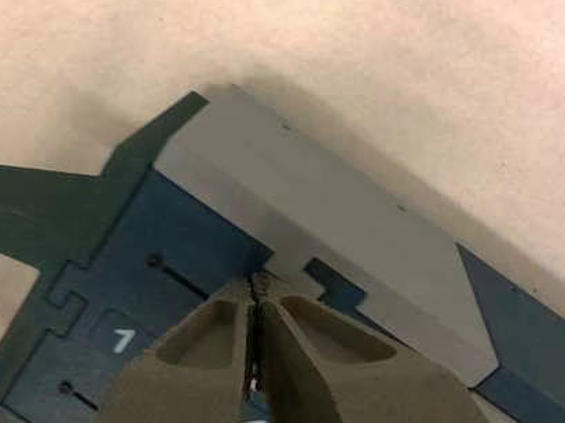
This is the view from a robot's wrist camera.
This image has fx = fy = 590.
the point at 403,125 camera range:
8.2 inches.
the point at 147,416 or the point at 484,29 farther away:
The point at 484,29.
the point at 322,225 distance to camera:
5.9 inches.
